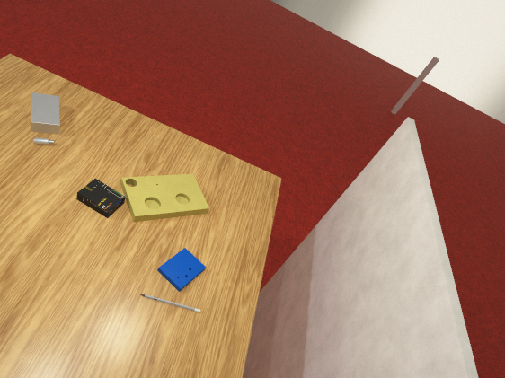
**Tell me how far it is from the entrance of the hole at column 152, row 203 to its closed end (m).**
About 0.012 metres

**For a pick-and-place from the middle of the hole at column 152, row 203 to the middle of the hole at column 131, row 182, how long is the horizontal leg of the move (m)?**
About 0.079 metres

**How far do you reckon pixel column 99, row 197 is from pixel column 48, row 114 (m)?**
About 0.292 metres

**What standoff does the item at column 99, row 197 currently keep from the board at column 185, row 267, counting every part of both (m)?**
About 0.174 metres

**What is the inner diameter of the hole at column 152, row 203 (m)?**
About 0.040 metres

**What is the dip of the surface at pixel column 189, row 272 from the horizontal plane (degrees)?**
About 1°

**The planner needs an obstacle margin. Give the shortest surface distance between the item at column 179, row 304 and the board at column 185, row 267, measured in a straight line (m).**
About 0.030 metres

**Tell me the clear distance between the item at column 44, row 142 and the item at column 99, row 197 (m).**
About 0.156 metres

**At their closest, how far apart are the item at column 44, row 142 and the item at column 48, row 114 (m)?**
About 0.033 metres

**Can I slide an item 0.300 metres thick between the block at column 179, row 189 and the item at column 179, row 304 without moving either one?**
No

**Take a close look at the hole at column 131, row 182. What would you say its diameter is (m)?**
About 0.028 metres

